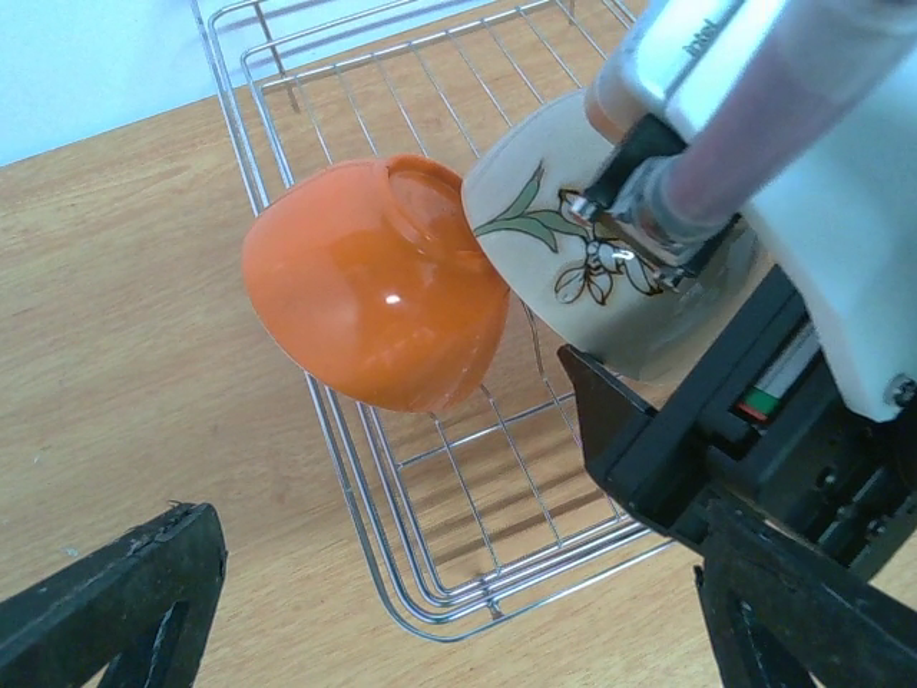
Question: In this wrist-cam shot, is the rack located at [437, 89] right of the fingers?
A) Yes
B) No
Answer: B)

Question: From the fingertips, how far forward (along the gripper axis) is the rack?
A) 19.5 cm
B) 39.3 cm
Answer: B)

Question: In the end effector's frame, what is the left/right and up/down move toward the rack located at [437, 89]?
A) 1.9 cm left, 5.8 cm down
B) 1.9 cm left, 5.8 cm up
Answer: B)

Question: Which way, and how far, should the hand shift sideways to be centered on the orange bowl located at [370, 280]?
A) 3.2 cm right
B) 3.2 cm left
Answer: B)

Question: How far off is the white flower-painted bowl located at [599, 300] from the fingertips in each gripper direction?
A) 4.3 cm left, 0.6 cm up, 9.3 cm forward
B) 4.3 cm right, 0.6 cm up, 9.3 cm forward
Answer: B)

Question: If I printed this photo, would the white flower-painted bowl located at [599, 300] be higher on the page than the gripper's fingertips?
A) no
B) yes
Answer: B)

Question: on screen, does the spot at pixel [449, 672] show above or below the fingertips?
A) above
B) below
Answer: B)

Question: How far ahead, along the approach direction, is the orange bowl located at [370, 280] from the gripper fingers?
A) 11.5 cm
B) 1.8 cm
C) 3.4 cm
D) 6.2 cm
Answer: A)

